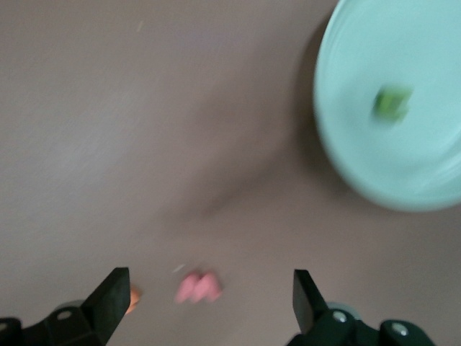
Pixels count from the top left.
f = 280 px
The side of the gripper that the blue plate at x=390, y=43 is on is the right.
